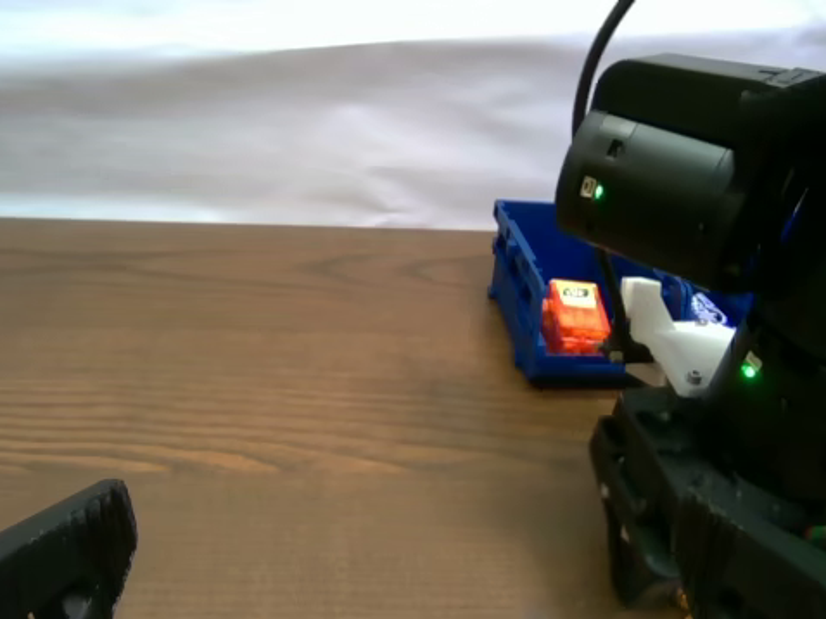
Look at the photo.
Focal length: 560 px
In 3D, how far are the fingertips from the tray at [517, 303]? Around 0.335 m, I'd say.
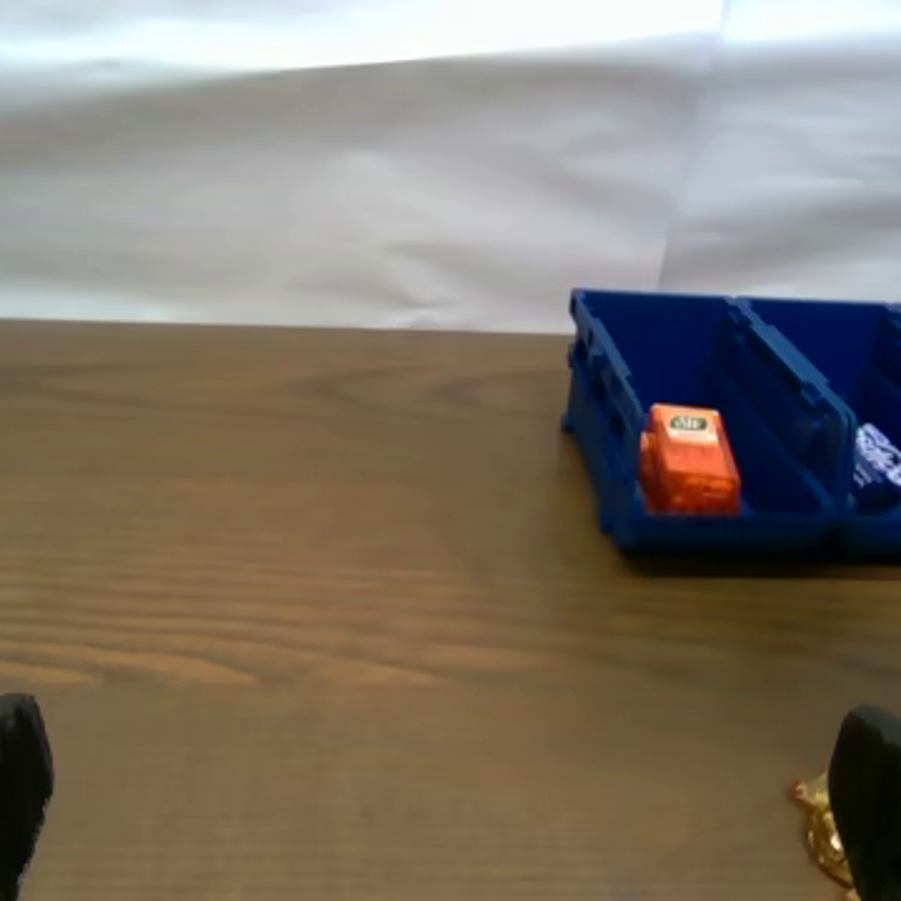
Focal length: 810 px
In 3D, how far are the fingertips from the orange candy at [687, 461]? Around 0.323 m, I'd say.
